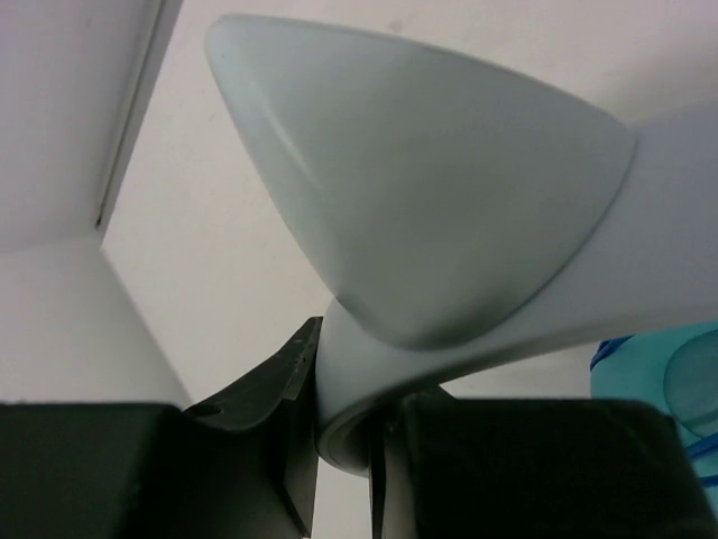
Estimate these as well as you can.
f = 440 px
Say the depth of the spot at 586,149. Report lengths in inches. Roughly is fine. 3in, roughly.
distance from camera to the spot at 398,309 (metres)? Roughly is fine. Close to 0.08m.
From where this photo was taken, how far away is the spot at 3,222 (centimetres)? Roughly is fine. Looks like 53cm.
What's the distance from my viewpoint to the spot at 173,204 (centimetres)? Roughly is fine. About 42cm.
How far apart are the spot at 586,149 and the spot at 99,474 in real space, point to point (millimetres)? Roughly 74mm.
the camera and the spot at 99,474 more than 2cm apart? Yep.
